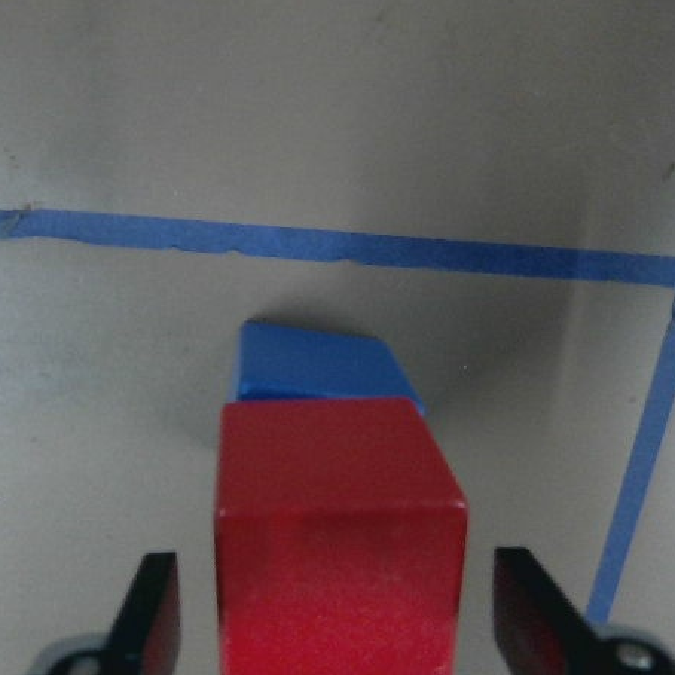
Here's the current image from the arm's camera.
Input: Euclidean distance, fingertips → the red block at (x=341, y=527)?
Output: about 1.7 in
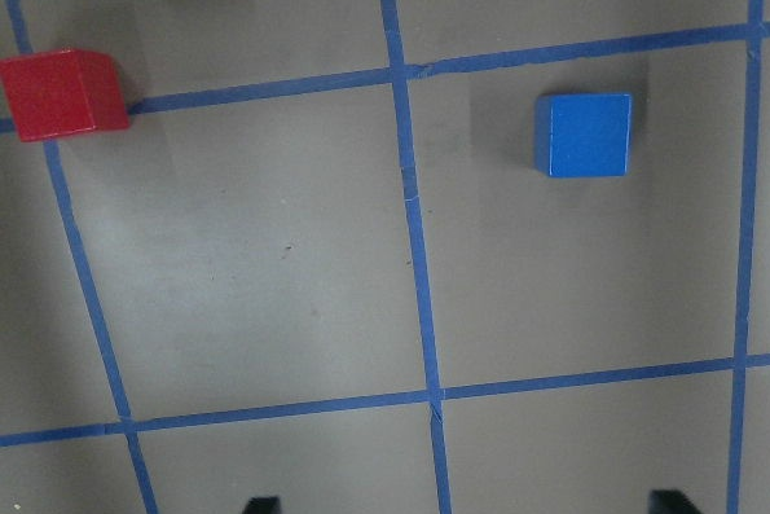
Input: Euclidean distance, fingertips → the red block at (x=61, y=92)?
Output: about 13.9 in
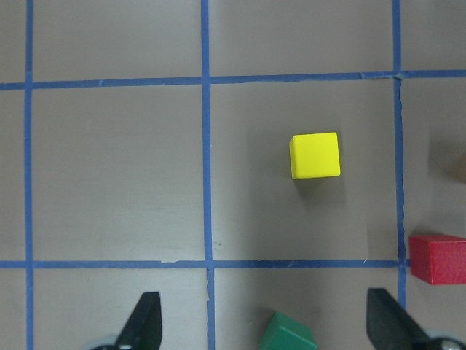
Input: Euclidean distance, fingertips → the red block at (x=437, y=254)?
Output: about 11.9 in
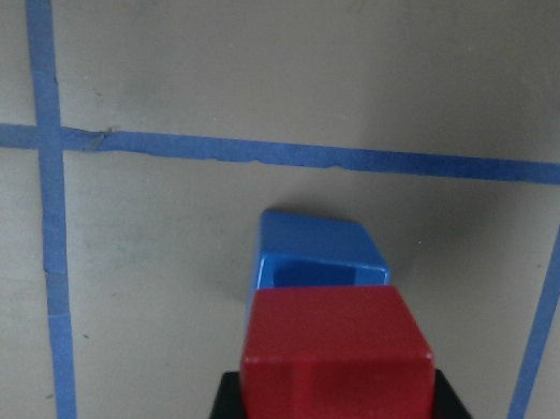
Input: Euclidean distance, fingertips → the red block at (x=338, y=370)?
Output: about 1.7 in
